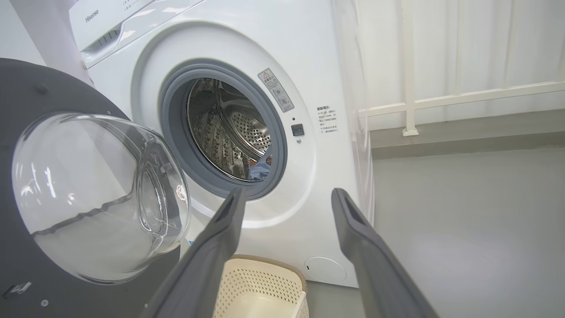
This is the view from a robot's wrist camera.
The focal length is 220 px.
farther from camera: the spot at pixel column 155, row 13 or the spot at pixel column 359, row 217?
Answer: the spot at pixel column 155, row 13
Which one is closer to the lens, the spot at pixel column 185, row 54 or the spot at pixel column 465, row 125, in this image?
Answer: the spot at pixel column 185, row 54
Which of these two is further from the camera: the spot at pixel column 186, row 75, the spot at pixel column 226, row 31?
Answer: the spot at pixel column 186, row 75
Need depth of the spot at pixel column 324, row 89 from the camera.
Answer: ~346 mm
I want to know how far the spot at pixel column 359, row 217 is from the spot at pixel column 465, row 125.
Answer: ~1409 mm
